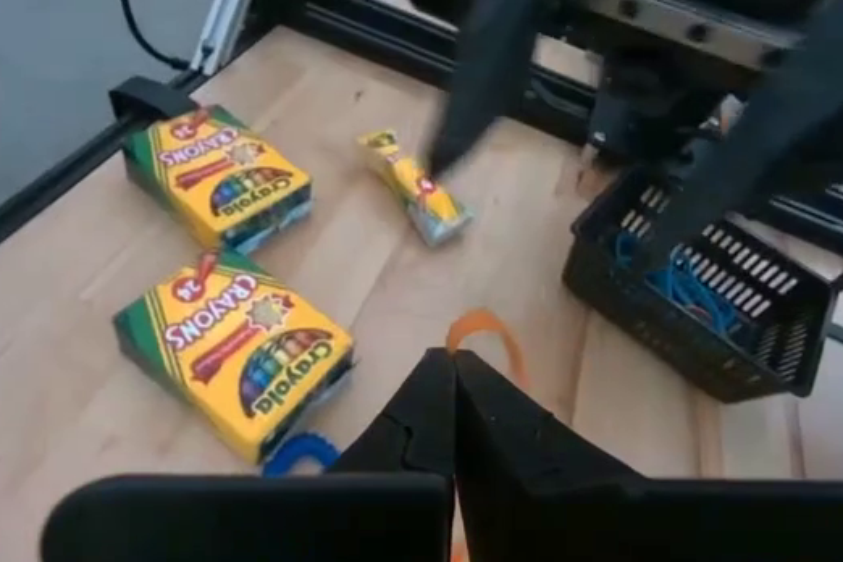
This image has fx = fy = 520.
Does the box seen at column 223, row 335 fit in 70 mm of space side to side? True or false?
false
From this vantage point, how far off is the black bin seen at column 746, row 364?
The black bin seen at column 746, row 364 sits about 289 mm away.
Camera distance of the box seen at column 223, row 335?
Approximately 255 mm.
